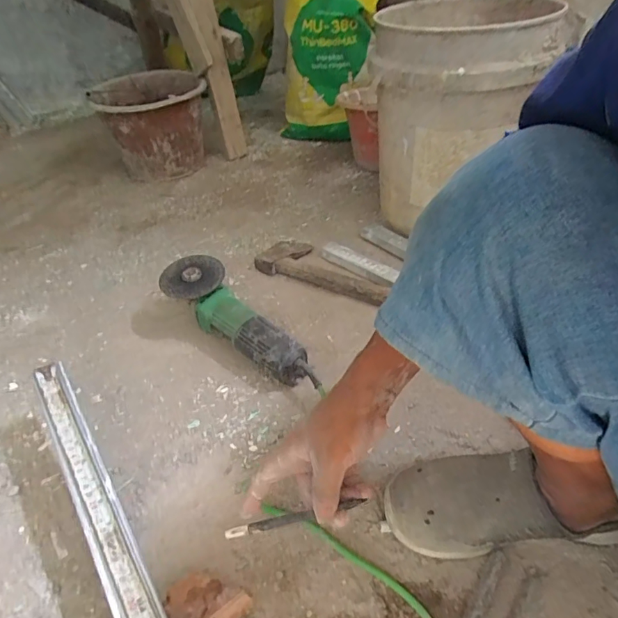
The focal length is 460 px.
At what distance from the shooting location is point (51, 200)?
42.53 inches

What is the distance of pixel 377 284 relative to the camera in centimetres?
76.8

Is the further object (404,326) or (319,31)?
(319,31)

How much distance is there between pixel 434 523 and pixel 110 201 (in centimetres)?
95.9

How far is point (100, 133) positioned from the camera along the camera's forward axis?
1.344m

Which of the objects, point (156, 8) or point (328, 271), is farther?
point (156, 8)

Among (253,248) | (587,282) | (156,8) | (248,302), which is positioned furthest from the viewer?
(156,8)

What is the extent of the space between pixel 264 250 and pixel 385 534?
0.566 m

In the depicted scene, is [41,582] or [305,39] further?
[305,39]

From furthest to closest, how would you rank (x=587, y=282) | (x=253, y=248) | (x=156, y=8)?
(x=156, y=8) > (x=253, y=248) > (x=587, y=282)

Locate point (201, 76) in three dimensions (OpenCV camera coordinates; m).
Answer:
(-0.252, -0.545, 1.077)

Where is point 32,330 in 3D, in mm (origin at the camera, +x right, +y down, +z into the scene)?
(-443, 35, 735)

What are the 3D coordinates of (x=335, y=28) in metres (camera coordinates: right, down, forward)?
(0.063, -0.676, 1.103)

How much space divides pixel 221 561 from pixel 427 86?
0.679m

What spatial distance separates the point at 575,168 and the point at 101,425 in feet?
1.908

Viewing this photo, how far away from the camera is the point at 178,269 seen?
0.703m

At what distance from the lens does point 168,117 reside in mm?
1005

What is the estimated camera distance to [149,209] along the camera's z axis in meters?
1.037

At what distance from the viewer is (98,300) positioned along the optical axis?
31.29 inches

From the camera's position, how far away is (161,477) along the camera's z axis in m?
0.532

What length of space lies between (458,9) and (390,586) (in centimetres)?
92.0

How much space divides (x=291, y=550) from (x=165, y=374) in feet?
0.997

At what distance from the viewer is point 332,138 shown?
52.76 inches
